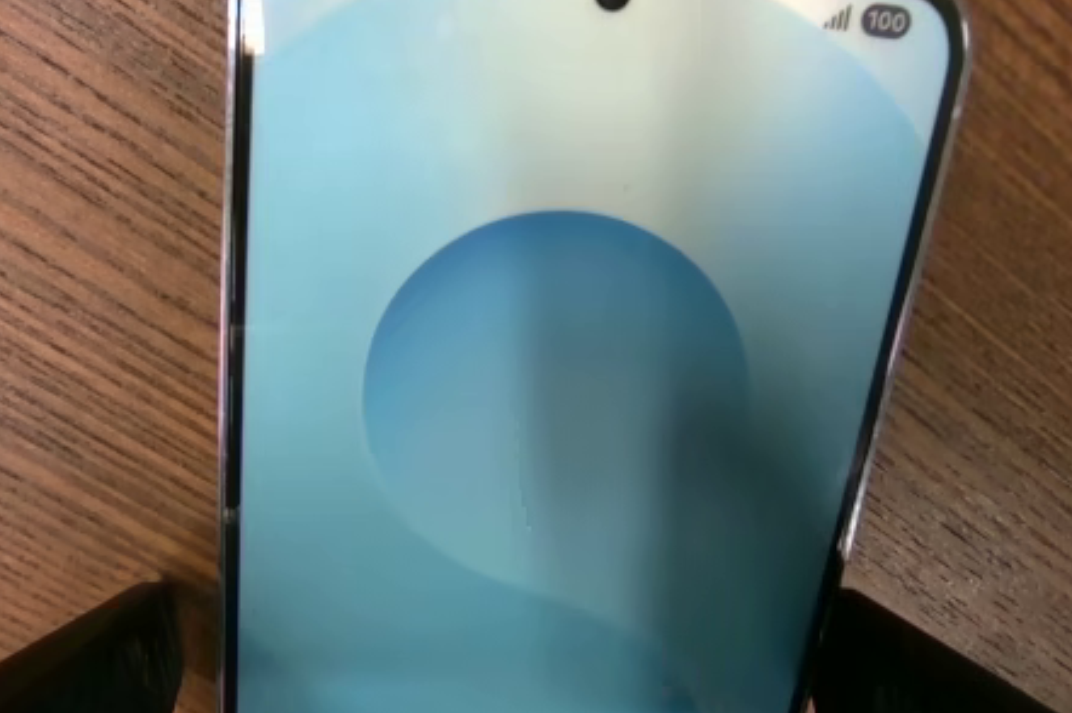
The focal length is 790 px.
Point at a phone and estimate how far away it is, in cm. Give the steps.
Position in the image: (590, 129)
Edge pixels: (221, 343), (891, 361)
Span in pixels = √((891 - 221)² + (361 - 343)²) = 670 px
Real span ≈ 7.0 cm
Distance from the camera = focal length · real span / span in pixels = 790 · 7.0 / 670 = 8.3 cm
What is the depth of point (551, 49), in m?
0.07
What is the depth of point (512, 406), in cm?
8.2
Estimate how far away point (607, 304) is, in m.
0.08
